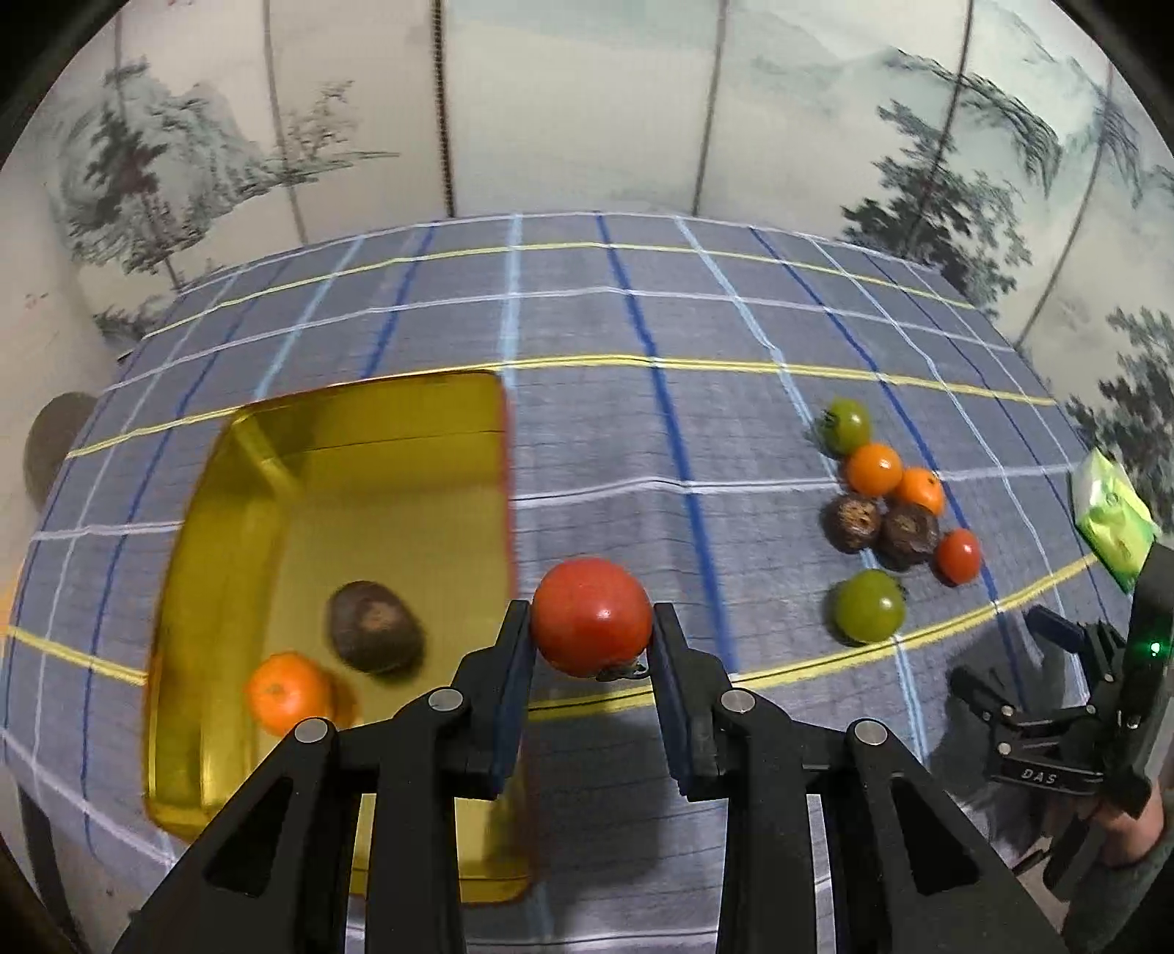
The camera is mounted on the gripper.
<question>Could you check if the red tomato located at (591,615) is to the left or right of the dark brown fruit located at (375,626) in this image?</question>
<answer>right</answer>
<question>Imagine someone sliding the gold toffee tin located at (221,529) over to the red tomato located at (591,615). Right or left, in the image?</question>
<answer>right</answer>
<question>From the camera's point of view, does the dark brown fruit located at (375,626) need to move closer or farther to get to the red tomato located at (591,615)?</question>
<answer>closer</answer>
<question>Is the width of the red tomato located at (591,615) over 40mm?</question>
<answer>no</answer>
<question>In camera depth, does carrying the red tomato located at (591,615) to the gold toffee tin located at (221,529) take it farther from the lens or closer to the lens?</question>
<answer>farther</answer>
